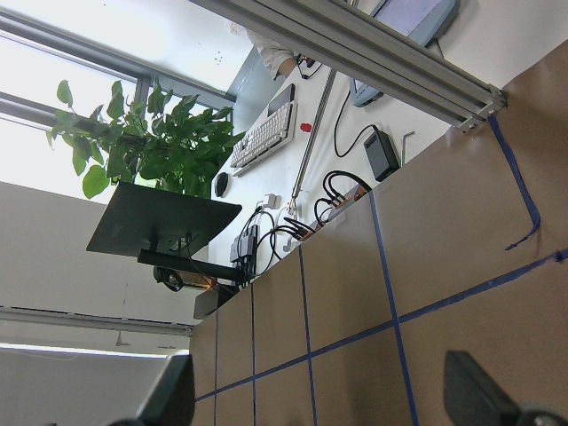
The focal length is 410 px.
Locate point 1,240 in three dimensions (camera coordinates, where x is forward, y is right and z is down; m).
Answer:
(2.273, -1.574, 0.155)

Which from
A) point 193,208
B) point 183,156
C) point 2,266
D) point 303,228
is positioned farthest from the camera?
point 183,156

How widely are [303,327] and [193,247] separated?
1.862ft

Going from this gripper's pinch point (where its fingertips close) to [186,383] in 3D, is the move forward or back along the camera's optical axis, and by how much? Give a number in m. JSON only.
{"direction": "back", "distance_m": 0.023}

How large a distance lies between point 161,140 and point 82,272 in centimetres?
107.5

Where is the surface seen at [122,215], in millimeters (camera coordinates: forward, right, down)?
(1084, -428, 6)

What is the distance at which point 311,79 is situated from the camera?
1210 mm

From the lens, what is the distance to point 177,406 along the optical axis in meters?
0.125

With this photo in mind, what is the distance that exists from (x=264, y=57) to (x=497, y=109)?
1297mm

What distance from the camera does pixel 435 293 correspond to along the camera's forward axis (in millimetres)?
573

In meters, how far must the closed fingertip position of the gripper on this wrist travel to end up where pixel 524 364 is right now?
0.396

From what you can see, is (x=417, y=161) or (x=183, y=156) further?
(x=183, y=156)

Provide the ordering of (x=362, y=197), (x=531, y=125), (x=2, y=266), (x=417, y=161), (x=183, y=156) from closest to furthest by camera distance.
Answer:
(x=531, y=125)
(x=417, y=161)
(x=362, y=197)
(x=2, y=266)
(x=183, y=156)

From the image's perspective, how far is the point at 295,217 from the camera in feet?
3.591

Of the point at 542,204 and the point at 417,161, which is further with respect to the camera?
the point at 417,161

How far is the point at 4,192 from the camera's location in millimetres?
2398

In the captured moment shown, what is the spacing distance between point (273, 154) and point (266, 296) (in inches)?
19.91

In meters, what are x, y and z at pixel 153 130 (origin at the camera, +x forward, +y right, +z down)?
(3.012, -0.969, -0.605)

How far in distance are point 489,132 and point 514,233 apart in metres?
0.145

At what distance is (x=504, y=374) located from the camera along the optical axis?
18.32 inches

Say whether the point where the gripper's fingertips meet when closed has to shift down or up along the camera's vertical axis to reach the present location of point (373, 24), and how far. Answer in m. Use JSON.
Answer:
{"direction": "up", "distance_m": 0.261}

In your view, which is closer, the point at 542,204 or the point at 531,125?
the point at 542,204

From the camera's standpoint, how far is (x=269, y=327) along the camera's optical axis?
3.140ft

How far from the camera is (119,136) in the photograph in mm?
2865

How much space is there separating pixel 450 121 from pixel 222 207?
0.664m

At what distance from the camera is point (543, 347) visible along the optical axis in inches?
17.17

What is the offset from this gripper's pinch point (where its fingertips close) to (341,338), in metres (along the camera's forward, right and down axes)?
(0.568, 0.086, 0.164)
